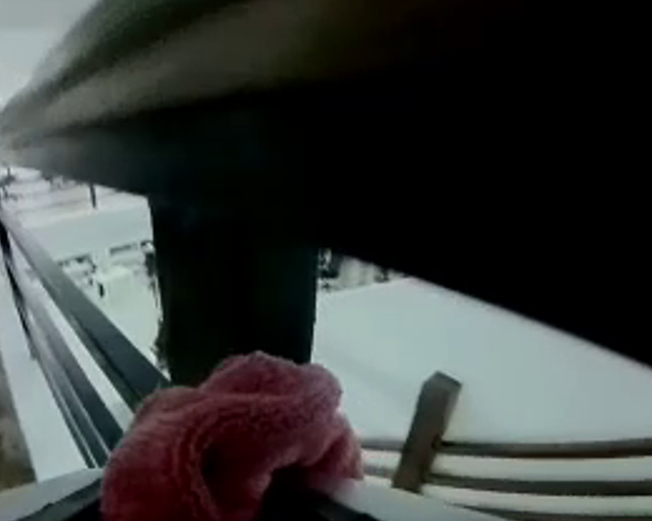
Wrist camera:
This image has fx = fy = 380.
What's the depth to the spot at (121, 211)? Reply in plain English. The camera is separated from the spot at (121, 211) by 154.7in.
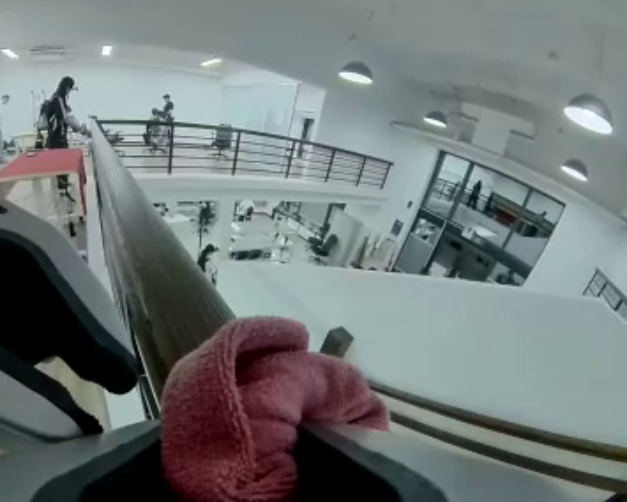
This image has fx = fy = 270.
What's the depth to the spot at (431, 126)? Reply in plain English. The camera is separated from the spot at (431, 126) by 281.5in.
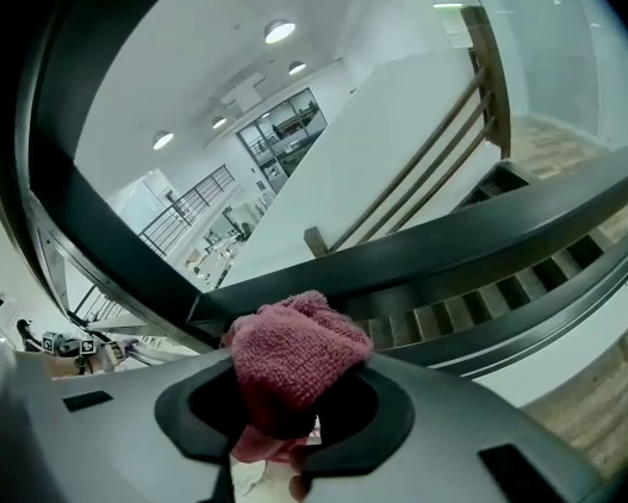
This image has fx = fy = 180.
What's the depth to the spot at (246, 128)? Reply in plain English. The camera is separated from the spot at (246, 128) by 255.1in.
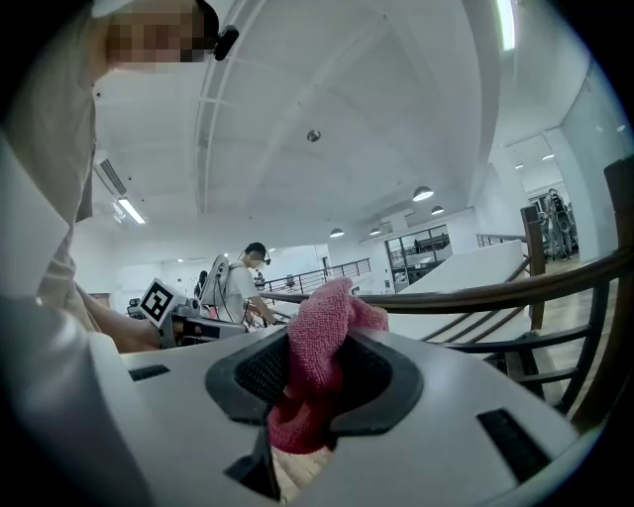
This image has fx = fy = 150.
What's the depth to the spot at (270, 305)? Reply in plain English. The camera is separated from the spot at (270, 305) by 204.5in.
